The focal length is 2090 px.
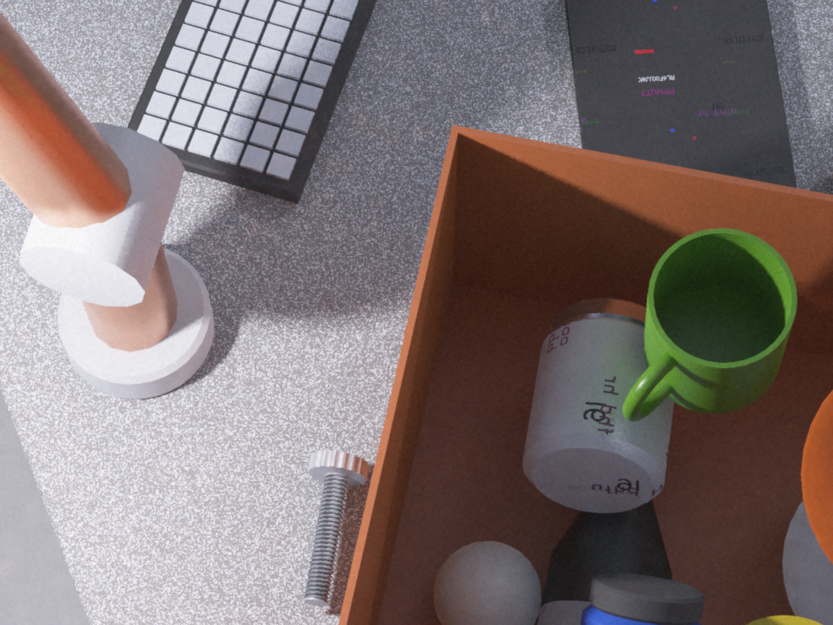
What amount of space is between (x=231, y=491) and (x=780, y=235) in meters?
0.39

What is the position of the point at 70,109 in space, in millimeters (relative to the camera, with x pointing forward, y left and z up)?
(1143, 189, 111)

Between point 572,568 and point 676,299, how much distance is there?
17.4 cm

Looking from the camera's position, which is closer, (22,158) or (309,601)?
(22,158)

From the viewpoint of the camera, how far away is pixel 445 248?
1.29m

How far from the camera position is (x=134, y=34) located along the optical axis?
1.49 meters

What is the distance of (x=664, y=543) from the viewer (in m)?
1.34

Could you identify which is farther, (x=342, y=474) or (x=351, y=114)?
(x=351, y=114)

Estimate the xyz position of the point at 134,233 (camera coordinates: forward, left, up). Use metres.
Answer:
(1.207, 0.162, 0.046)

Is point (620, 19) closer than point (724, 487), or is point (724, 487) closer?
point (724, 487)

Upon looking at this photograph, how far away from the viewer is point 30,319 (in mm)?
1406

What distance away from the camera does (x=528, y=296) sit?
1.40 metres

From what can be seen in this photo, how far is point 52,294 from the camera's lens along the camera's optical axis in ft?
4.64

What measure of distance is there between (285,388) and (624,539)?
0.26 metres

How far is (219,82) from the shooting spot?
146.0 centimetres

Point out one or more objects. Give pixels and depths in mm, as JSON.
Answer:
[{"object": "mug", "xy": [714, 320], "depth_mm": 1251}]

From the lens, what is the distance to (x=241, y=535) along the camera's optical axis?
134.7 cm

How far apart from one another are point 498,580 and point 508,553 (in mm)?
22
